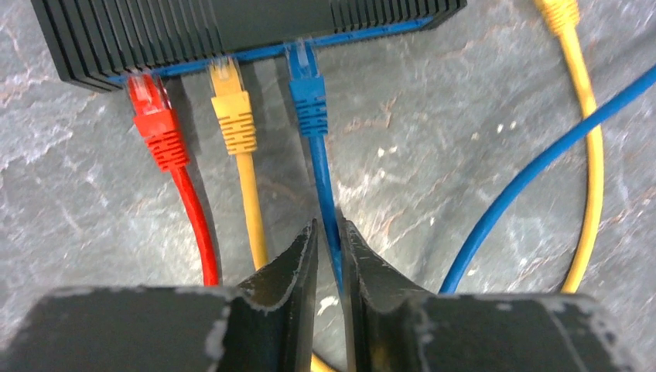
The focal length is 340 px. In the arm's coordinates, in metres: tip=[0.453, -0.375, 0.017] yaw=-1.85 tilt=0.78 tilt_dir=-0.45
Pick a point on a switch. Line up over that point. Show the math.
Switch: pixel (232, 22)
Going straight down, the gripper lands at: (328, 228)
Error right in the image: about -0.035 m
Error up in the image: about 0.075 m
Image right, in the arm's axes = (cos(yaw), sin(yaw)) = (cos(-1.85), sin(-1.85)) = (-0.276, -0.961)
Image up, in the arm's axes = (-sin(yaw), cos(yaw)) = (0.961, -0.276)
Move = error right * image right + error up * image up = -0.035 * (-0.276, -0.961) + 0.075 * (0.961, -0.276) = (0.082, 0.013) m
New position = tip + move = (0.453, -0.375) + (0.082, 0.013) = (0.535, -0.362) m
Length of the move = sqrt(0.082^2 + 0.013^2) = 0.083 m
Lined up before moving (within 0.02 m)? 0.083 >= 0.02, so no
